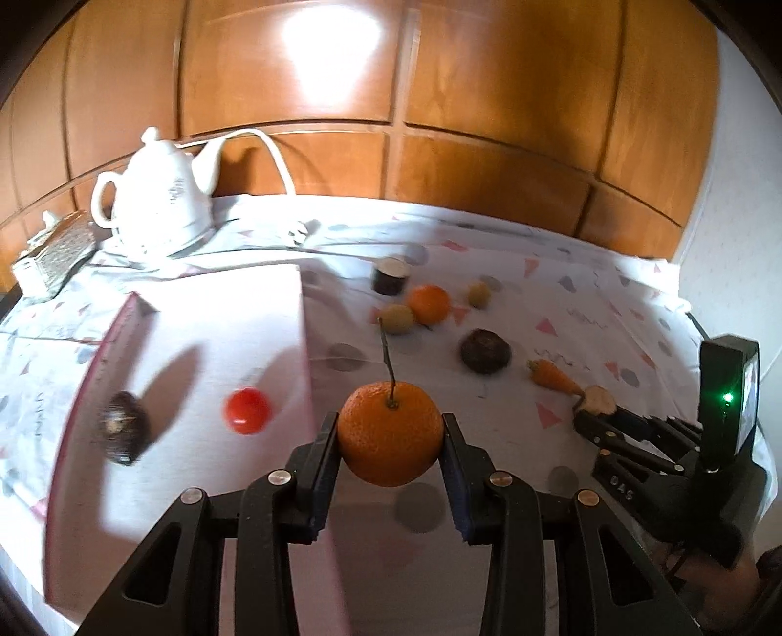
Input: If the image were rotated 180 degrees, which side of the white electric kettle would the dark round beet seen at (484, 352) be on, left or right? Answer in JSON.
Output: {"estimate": "left"}
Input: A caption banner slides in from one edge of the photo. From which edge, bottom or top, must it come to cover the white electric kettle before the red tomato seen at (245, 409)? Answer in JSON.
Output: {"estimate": "top"}
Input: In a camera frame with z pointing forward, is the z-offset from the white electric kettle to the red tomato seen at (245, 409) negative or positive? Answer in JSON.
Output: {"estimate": "negative"}
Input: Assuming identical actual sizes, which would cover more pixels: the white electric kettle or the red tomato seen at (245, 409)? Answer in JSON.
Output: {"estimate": "the red tomato"}
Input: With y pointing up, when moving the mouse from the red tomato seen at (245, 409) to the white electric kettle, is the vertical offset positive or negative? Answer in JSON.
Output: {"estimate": "positive"}
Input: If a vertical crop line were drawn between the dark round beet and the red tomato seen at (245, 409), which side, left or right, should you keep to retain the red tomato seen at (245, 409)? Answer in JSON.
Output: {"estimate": "left"}
